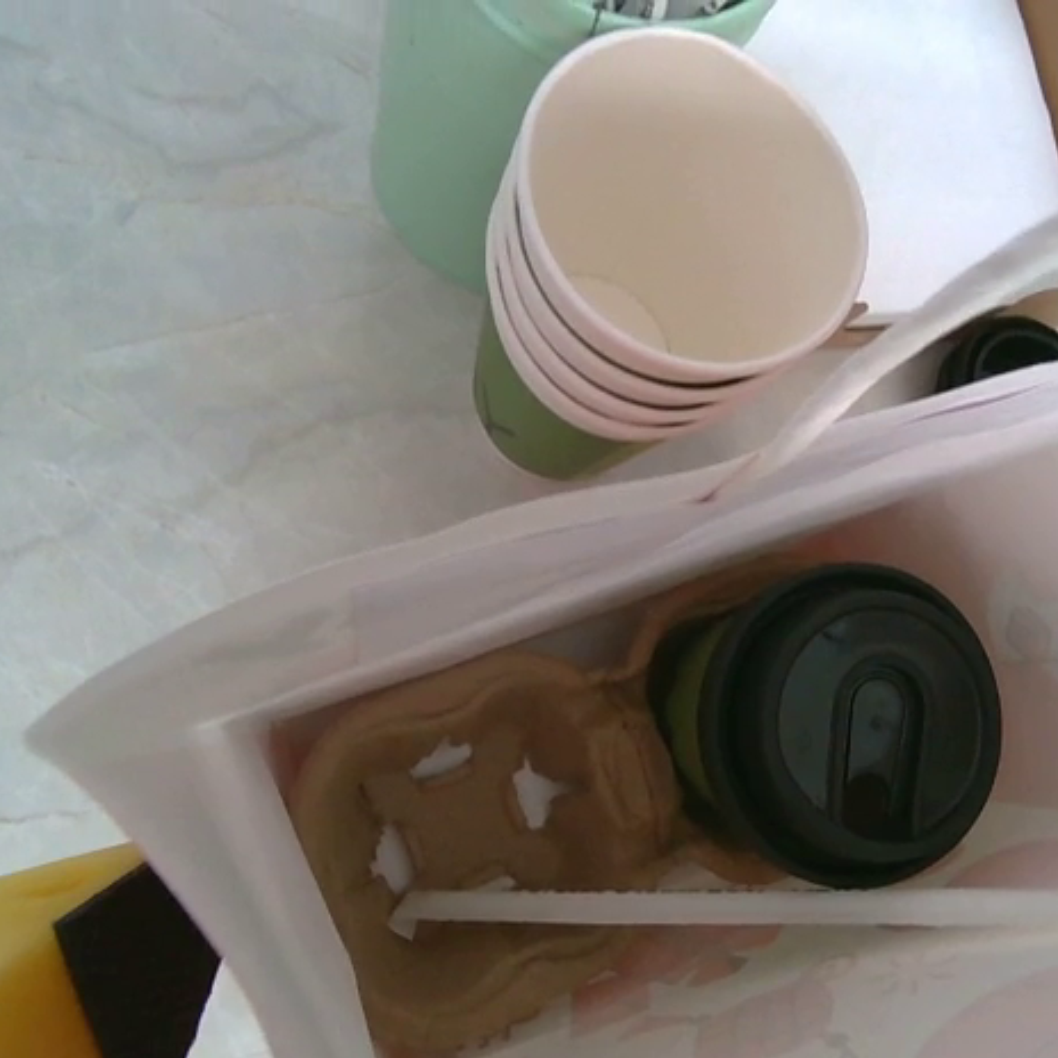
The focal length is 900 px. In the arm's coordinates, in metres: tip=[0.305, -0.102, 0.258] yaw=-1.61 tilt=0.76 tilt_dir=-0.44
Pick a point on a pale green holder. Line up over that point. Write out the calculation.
Pale green holder: at (452, 137)
Where the gripper would land: (428, 804)
Error right in the image: about -0.010 m (measured in the arm's xy plane; from this camera angle, the point appears right of the landing spot)
Error up in the image: about 0.200 m
Image right, in the arm's axes = (cos(yaw), sin(yaw)) = (cos(-1.61), sin(-1.61)) = (-0.039, -0.999)
Image up, in the arm's axes = (-sin(yaw), cos(yaw)) = (0.999, -0.039)
Move = error right * image right + error up * image up = -0.010 * (-0.039, -0.999) + 0.200 * (0.999, -0.039) = (0.200, 0.002) m
New position = tip + move = (0.305, -0.102) + (0.200, 0.002) = (0.505, -0.100) m
Length of the move = sqrt(0.200^2 + 0.002^2) = 0.200 m
Lined up to begin with (within 0.02 m)? 0.200 >= 0.02, so no
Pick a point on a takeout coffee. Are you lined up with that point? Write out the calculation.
Takeout coffee: at (851, 719)
Where the gripper would land: (428, 804)
Error right in the image: about 0.094 m
Error up in the image: about 0.024 m
Image right, in the arm's axes = (cos(yaw), sin(yaw)) = (cos(-1.61), sin(-1.61)) = (-0.039, -0.999)
Image up, in the arm's axes = (-sin(yaw), cos(yaw)) = (0.999, -0.039)
Move = error right * image right + error up * image up = 0.094 * (-0.039, -0.999) + 0.024 * (0.999, -0.039) = (0.020, -0.095) m
New position = tip + move = (0.305, -0.102) + (0.020, -0.095) = (0.325, -0.197) m
Length of the move = sqrt(0.020^2 + (-0.095)^2) = 0.097 m
Lined up (within 0.02 m)? 0.097 >= 0.02, so no
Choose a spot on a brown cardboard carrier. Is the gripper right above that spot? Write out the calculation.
Brown cardboard carrier: at (475, 844)
Where the gripper would land: (428, 804)
Error right in the image: about 0.015 m
Error up in the image: about -0.012 m
Image right, in the arm's axes = (cos(yaw), sin(yaw)) = (cos(-1.61), sin(-1.61)) = (-0.039, -0.999)
Image up, in the arm's axes = (-sin(yaw), cos(yaw)) = (0.999, -0.039)
Move = error right * image right + error up * image up = 0.015 * (-0.039, -0.999) + (-0.012) * (0.999, -0.039) = (-0.013, -0.015) m
New position = tip + move = (0.305, -0.102) + (-0.013, -0.015) = (0.292, -0.117) m
Length of the move = sqrt((-0.013)^2 + (-0.015)^2) = 0.01985 m
Lined up (within 0.02 m)? 0.01985 < 0.02, so yes
